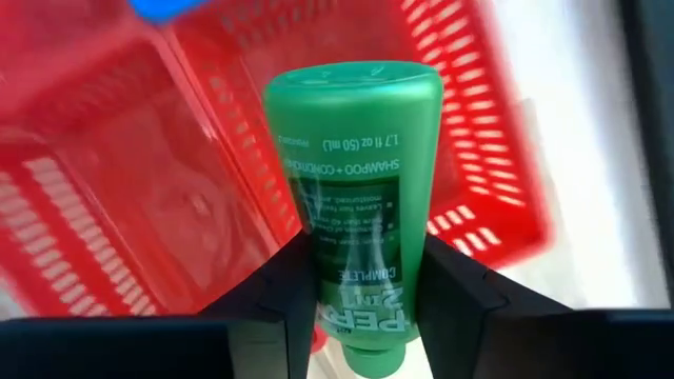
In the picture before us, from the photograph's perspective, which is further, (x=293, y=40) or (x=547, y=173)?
(x=547, y=173)

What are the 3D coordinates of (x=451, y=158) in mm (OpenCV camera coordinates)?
(65, -17, 191)

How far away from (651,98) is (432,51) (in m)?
0.124

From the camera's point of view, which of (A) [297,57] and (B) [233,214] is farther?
(B) [233,214]

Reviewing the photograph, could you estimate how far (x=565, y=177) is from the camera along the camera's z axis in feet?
0.667

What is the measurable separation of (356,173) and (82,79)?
0.131 m

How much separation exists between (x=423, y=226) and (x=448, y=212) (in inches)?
4.96

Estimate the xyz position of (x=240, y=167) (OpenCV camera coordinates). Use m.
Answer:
(-0.051, -0.011, 0.187)

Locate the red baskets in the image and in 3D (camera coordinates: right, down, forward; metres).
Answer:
[462,137], at (0.068, -0.027, 0.183)

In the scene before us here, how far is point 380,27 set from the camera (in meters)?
0.173

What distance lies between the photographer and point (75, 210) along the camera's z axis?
0.183 meters

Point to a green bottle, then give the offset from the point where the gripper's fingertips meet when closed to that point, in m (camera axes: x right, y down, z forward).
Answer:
[353,200], offset (-0.007, -0.016, -0.041)

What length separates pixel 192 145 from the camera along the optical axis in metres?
0.184

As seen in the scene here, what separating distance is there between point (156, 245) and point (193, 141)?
6.7 centimetres

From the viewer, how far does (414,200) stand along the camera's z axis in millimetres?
71

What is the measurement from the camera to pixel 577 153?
19.9 cm

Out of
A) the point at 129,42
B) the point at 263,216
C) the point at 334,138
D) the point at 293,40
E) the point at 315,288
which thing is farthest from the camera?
the point at 263,216

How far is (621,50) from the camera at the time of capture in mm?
183

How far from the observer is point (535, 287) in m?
0.224
